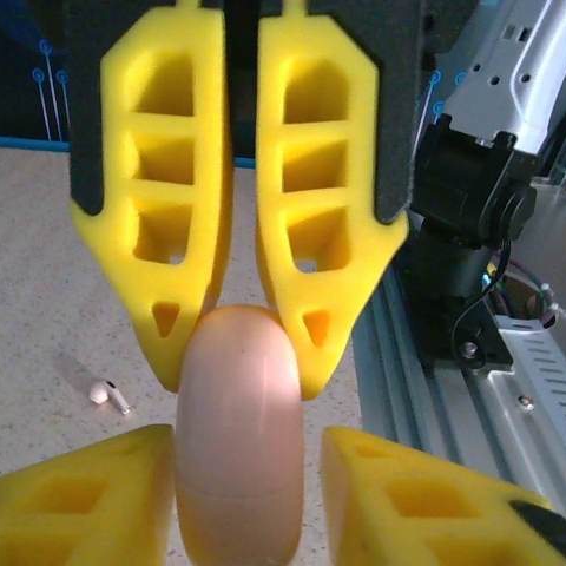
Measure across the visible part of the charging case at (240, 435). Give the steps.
Actual size ~ 1.9 cm
Endpoints: (175, 435), (303, 435)
Size in the image = 303 - 175 = 128 px
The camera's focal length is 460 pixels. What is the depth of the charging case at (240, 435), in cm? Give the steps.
Distance = focal length * actual size / size in the image = 460 * 1.9 / 128 = 6.8 cm
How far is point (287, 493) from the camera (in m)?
0.07
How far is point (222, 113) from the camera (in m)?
0.07
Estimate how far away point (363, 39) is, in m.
0.07
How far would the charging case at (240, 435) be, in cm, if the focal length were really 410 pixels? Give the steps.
Distance = focal length * actual size / size in the image = 410 * 1.9 / 128 = 6.1 cm
